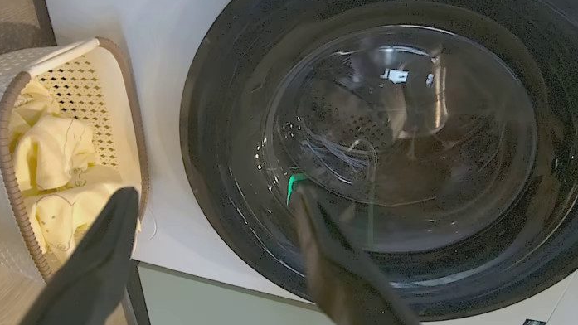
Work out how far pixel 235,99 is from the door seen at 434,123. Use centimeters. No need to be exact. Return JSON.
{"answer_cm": 23}
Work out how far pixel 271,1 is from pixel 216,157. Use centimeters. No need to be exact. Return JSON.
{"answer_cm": 21}
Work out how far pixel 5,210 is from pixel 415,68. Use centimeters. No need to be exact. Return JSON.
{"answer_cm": 45}
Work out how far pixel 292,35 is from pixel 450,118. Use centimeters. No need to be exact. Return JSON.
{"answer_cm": 20}
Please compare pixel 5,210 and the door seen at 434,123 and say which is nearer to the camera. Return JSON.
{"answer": "pixel 5,210"}
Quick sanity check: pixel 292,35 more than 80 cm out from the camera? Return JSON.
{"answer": false}
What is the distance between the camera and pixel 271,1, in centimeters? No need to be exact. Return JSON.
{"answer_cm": 41}
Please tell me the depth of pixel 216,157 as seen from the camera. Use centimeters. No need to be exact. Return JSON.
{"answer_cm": 52}
